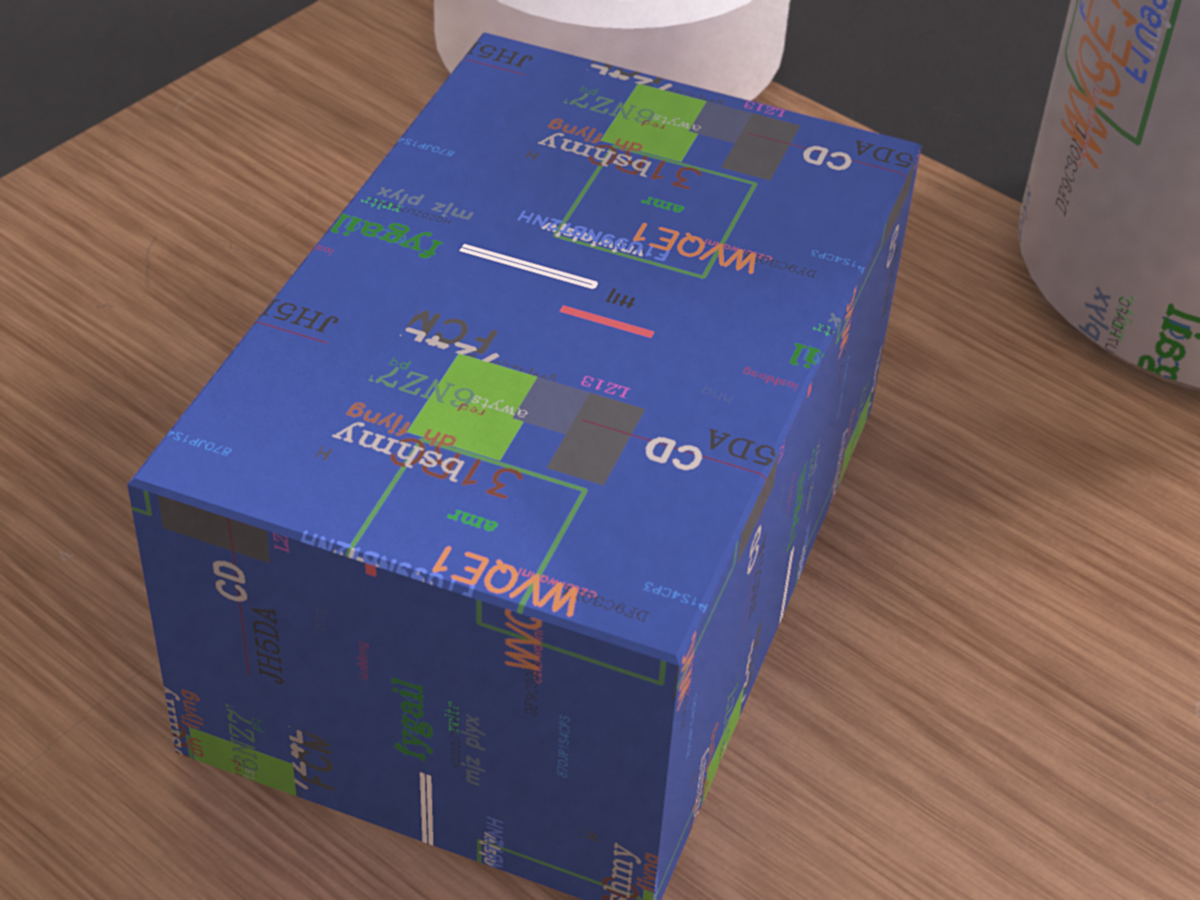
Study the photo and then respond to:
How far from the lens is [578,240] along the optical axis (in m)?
0.310

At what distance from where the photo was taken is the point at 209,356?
1.245 feet

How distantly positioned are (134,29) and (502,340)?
0.676ft

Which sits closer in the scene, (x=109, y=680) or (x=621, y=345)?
(x=621, y=345)

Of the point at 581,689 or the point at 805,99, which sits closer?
the point at 581,689

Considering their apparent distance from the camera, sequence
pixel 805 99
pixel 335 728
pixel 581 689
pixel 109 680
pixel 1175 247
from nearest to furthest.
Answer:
pixel 581 689 < pixel 335 728 < pixel 109 680 < pixel 1175 247 < pixel 805 99

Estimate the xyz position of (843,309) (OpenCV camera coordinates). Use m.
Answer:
(0.037, -0.021, 0.302)

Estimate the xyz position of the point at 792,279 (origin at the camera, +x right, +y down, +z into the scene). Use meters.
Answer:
(0.029, -0.026, 0.306)

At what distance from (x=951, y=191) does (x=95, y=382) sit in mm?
181

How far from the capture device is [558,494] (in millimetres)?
272

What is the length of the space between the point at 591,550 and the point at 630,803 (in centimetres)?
3.8

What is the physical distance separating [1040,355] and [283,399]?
16.9cm

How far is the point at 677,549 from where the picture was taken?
0.871 ft

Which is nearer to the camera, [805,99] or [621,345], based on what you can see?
[621,345]

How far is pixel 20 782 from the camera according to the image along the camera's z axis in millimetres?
310

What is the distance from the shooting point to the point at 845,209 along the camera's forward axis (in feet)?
1.045

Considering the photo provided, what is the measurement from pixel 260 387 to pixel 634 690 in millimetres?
71

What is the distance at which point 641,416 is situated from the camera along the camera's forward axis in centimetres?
28.3

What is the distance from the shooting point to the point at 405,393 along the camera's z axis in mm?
285

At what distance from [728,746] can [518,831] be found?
0.044m

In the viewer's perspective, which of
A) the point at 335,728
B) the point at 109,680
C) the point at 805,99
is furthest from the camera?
the point at 805,99

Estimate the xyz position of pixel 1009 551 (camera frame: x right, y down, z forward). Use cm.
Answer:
(7.2, 1.8, 35.2)

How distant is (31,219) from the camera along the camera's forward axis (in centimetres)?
40.6
